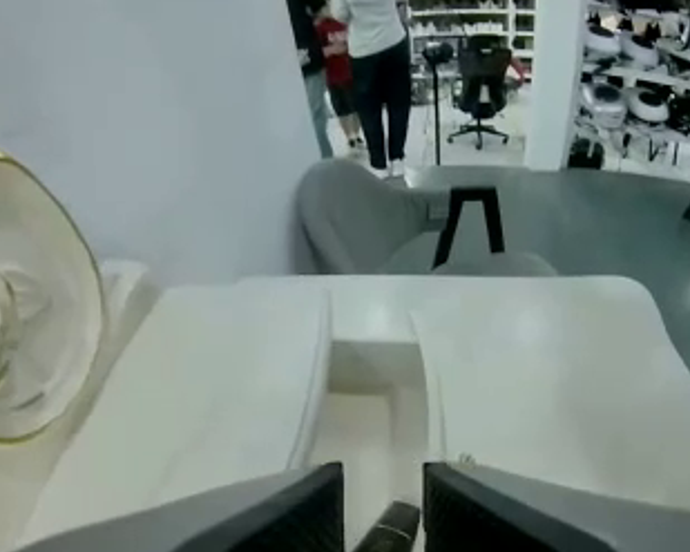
Operator: Is the surface at (403, 92) in excess of 220 inches from the lens?
Robot: nope
Operator: Which lies at a shorter distance from the camera: the surface at (481, 242) or the surface at (539, 389)?
Robot: the surface at (539, 389)
Operator: Range to the surface at (132, 202)? In inches, please. A rough figure will do.
Robot: 10 inches
Operator: Can you see whether the surface at (101, 343) or the surface at (141, 483) is farther from the camera?
Robot: the surface at (101, 343)
Operator: How much distance separates the camera from the surface at (566, 150)? In inches, please. A rough figure will do.
Robot: 84 inches
Operator: Please give distance of the surface at (403, 92) from the surface at (132, 202). In inches, please. A rough figure will do.
Robot: 96 inches
